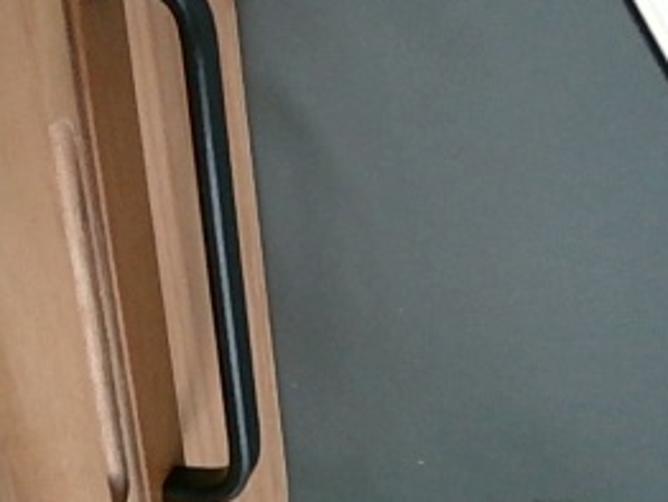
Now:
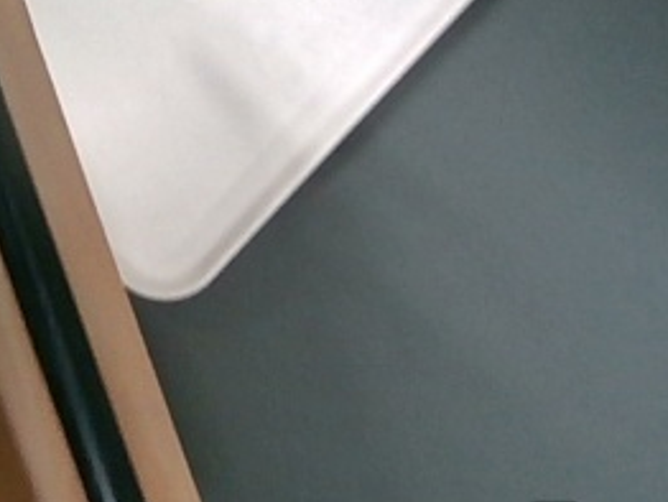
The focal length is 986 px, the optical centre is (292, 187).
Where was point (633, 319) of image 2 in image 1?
out of view
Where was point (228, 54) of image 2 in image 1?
out of view
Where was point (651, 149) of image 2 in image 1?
out of view
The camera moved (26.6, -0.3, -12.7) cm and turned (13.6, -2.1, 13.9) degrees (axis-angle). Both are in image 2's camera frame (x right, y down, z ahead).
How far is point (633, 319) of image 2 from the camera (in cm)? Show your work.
Same point in image 1: out of view, so can't triangulate
Estimated depth ≈ 43.2 cm
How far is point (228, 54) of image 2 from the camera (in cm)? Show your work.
Same point in image 1: out of view, so can't triangulate
Estimated depth ≈ 45.8 cm
